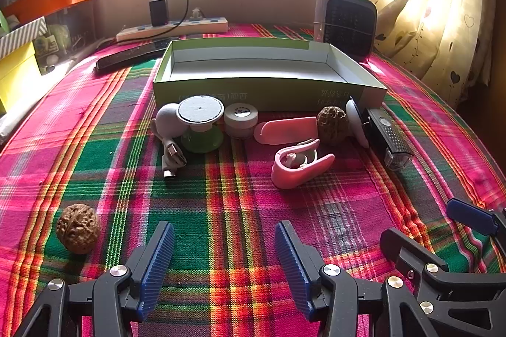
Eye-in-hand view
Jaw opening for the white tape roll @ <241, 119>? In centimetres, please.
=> Something like 2.6 centimetres.
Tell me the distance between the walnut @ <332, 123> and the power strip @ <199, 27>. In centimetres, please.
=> Around 40.8 centimetres.
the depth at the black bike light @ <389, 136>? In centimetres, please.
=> 15.7 centimetres or so.
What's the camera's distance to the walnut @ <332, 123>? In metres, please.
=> That's 0.160 metres.
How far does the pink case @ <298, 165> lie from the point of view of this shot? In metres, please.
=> Somewhere near 0.146 metres.
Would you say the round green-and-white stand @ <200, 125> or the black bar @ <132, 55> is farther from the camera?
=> The black bar.
